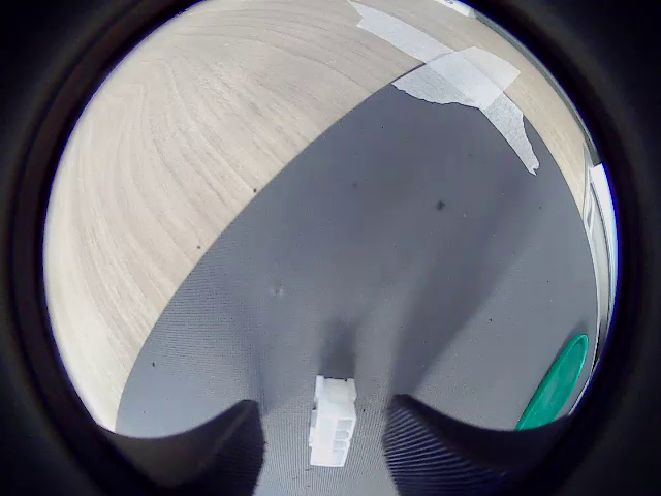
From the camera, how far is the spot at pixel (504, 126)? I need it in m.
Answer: 0.084
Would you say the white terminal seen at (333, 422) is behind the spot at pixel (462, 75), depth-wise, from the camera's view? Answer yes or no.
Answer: no
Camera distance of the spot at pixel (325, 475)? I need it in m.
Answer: 0.083
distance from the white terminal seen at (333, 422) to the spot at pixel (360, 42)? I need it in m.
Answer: 0.132
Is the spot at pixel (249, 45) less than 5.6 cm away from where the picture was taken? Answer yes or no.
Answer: no
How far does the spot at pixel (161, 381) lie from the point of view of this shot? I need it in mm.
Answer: 83
